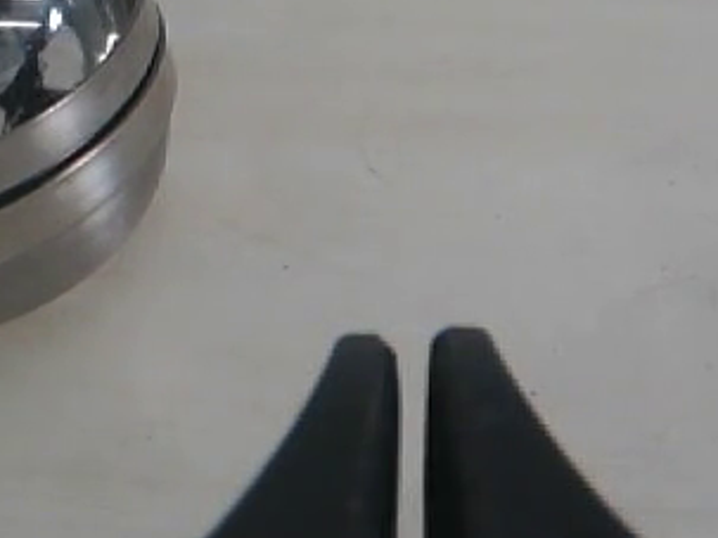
Input: depth from camera for point 600,406
A rough figure will do.
Output: 32 cm
Input: depth from camera for point 567,171
A rough figure will do.
Output: 38 cm
Input: depth from camera for point 517,117
A rough figure will do.
Output: 40 cm
Input: depth from camera for point 389,380
A rough figure will do.
Output: 11 cm
Input: depth from camera for point 513,10
A rough figure will do.
Output: 45 cm
Input: depth from camera for point 29,510
A rough figure will do.
Output: 32 cm
